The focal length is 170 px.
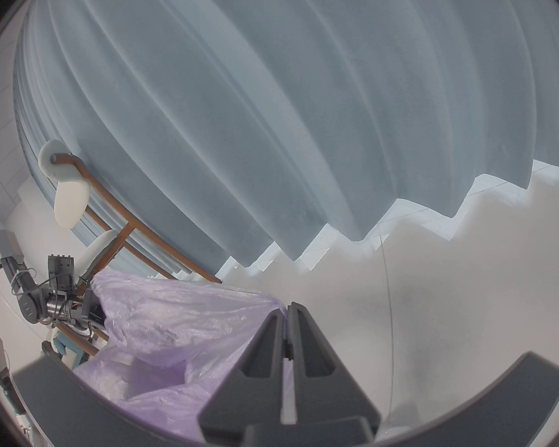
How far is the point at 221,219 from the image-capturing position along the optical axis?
487 mm

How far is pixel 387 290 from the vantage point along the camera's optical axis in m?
0.263

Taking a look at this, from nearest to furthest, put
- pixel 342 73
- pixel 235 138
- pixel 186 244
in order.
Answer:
pixel 342 73 → pixel 235 138 → pixel 186 244

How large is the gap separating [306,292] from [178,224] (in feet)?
1.512

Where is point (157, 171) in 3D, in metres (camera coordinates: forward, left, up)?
(0.381, 0.311, 0.129)

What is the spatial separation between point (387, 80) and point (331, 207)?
0.792 feet

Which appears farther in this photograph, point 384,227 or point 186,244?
point 186,244

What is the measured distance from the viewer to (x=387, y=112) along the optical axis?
0.756ft

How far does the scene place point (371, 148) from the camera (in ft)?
0.932

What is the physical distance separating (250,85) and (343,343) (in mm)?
447

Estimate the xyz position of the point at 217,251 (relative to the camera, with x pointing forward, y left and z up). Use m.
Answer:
(0.636, 0.233, -0.106)

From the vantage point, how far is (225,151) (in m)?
0.304

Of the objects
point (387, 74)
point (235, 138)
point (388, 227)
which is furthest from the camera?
point (388, 227)

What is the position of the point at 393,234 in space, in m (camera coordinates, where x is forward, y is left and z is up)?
(0.327, -0.243, -0.024)

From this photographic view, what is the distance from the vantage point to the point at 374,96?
0.750 feet

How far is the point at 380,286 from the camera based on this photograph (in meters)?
0.277

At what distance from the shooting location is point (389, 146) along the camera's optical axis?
0.279 metres

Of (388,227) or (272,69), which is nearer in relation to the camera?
(272,69)

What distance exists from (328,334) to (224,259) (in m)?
0.487

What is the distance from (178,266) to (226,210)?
507mm

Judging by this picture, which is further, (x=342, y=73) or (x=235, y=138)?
(x=235, y=138)

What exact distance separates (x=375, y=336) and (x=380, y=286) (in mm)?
90

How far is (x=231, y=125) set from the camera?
0.973ft
